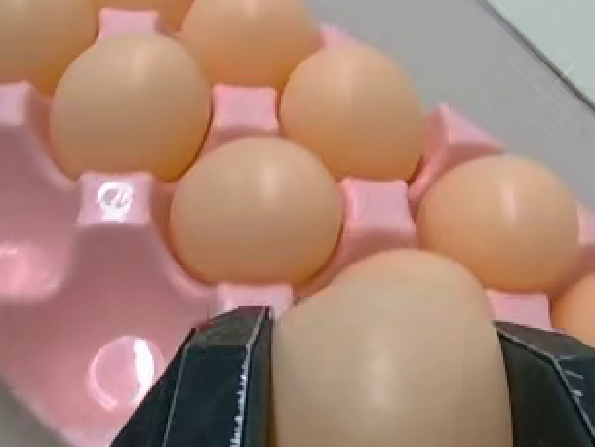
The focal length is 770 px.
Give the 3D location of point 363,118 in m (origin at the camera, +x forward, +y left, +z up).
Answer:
(0.200, -0.017, 0.027)

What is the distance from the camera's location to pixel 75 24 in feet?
0.711

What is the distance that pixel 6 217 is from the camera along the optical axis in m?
0.202

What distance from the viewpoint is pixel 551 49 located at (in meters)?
0.291

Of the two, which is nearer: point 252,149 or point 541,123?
point 252,149

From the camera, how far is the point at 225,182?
18.0 cm

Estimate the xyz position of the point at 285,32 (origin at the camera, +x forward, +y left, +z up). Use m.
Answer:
(0.216, 0.003, 0.052)

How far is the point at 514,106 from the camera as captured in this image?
27.1 centimetres

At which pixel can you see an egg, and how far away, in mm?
[381,416], 78 mm

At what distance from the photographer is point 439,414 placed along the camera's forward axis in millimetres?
79

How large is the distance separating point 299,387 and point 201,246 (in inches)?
3.90

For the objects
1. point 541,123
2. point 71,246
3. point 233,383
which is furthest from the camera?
point 541,123

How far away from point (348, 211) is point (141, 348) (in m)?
0.059

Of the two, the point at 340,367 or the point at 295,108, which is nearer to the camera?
the point at 340,367

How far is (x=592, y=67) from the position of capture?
288mm

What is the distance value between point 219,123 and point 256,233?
40 millimetres

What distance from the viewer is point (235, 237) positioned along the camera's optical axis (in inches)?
6.90
